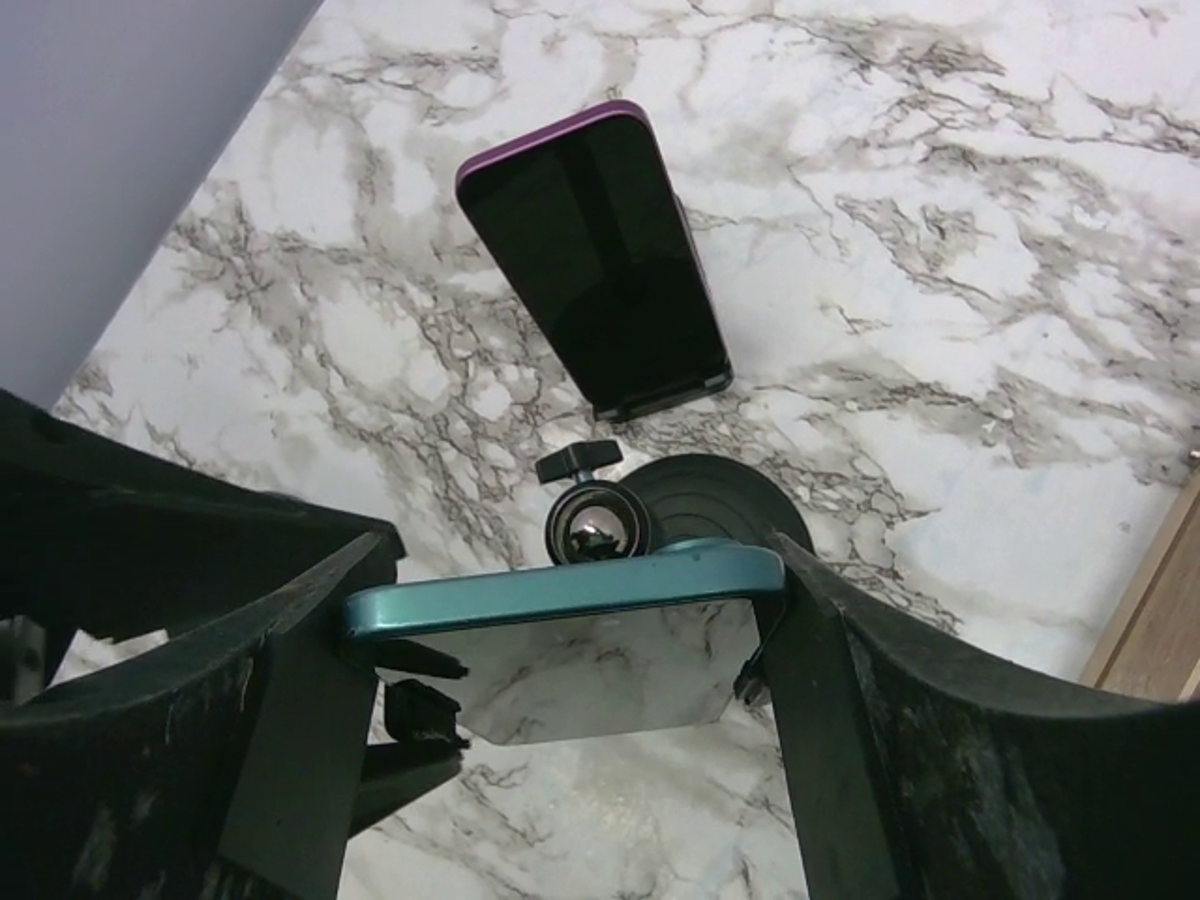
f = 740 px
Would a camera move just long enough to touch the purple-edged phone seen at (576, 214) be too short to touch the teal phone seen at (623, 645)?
No
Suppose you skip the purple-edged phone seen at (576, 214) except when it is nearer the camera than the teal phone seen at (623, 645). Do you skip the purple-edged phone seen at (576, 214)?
Yes
